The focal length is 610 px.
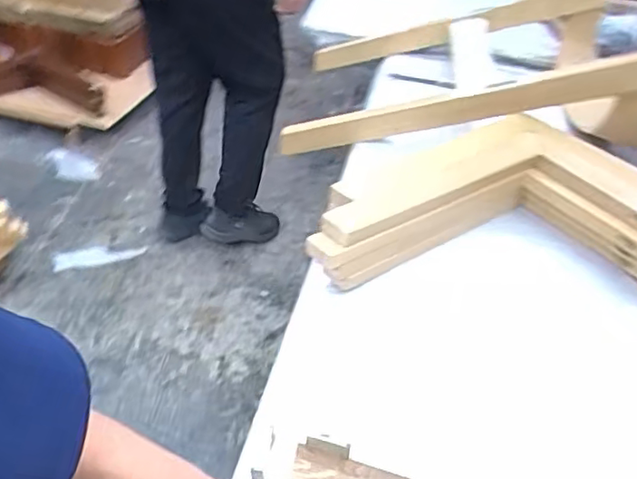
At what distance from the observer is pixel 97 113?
266.1cm

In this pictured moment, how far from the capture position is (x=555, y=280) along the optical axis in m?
0.997

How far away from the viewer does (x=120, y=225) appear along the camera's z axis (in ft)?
7.263

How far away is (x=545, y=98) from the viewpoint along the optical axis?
112.4cm

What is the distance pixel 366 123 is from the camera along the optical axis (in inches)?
47.53

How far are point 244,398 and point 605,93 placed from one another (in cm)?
110.6

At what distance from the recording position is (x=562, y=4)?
155.8cm

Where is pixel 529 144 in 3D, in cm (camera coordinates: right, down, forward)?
(35.3, -15.8, 101.5)

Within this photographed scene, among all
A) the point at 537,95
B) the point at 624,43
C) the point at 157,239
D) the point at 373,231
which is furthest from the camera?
the point at 157,239

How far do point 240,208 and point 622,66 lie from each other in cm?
132.6

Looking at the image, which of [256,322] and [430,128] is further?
[256,322]

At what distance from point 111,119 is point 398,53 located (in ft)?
4.965

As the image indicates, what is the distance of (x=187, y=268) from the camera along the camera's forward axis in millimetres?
1973

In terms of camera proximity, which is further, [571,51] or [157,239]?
[157,239]

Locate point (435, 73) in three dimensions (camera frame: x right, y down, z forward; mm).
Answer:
(325, -460, 1697)

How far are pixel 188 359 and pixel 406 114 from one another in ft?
3.053

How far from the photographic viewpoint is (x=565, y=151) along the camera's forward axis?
40.30 inches

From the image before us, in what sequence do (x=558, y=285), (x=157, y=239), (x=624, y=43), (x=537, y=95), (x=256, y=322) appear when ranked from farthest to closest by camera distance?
(x=157, y=239)
(x=256, y=322)
(x=624, y=43)
(x=537, y=95)
(x=558, y=285)

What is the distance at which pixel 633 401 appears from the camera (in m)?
0.932

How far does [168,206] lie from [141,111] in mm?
750

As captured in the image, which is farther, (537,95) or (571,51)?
(571,51)

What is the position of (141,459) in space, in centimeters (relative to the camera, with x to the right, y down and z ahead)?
(-9.2, 11.5, 32.5)

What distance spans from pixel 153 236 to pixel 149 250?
2.12 inches
